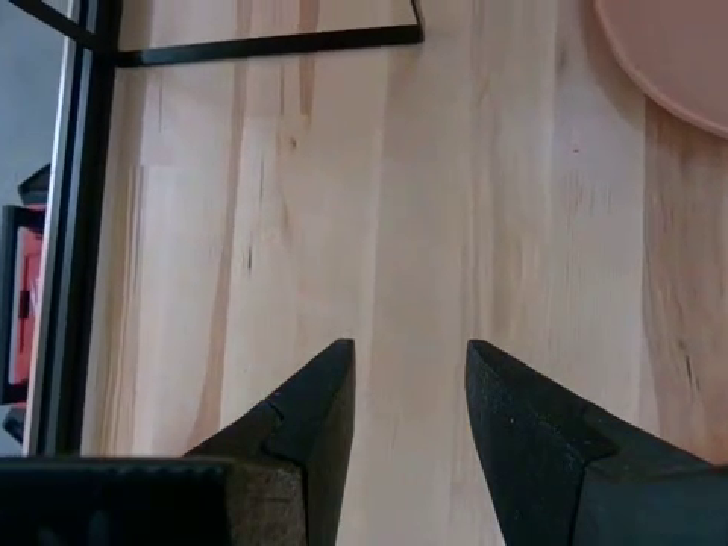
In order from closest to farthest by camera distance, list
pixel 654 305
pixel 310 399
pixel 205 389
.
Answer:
1. pixel 310 399
2. pixel 654 305
3. pixel 205 389

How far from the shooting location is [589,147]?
249 millimetres

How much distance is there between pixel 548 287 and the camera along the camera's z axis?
0.815ft

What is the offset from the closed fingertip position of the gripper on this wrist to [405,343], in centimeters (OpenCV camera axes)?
(1.1, 1.8, 15.5)

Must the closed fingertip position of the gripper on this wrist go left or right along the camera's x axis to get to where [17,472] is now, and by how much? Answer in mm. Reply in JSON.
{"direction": "left", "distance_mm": 36}

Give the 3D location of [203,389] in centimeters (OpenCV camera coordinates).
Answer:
(-9.5, 6.9, 29.1)

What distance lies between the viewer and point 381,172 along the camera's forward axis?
275 millimetres

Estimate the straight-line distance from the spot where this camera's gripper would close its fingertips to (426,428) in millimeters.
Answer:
162

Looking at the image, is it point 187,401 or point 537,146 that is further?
point 187,401

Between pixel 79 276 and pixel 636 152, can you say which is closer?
pixel 636 152

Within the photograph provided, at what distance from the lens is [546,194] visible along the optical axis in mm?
252

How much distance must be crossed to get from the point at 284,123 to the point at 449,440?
7.95 inches

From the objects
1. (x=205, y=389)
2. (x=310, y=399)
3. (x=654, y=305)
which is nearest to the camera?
(x=310, y=399)

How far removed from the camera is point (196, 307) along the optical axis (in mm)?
296

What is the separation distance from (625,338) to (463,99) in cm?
15.0

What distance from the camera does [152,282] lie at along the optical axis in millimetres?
305

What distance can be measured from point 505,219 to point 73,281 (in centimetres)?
26.1

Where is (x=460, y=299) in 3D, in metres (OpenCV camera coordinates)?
(0.051, 0.014, 0.259)

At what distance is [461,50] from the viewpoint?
0.270 m

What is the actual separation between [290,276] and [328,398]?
21.2cm

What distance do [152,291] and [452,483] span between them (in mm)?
208

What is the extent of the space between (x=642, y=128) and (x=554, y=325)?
4.27 inches

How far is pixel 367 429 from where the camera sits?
265 millimetres

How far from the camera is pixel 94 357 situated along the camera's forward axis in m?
0.311

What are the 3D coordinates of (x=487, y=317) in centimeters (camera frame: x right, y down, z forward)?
(6.4, 2.3, 25.5)

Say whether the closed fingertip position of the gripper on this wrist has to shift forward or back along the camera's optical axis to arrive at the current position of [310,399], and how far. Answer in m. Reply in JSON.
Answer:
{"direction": "back", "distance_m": 0.034}

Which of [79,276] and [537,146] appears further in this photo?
[79,276]
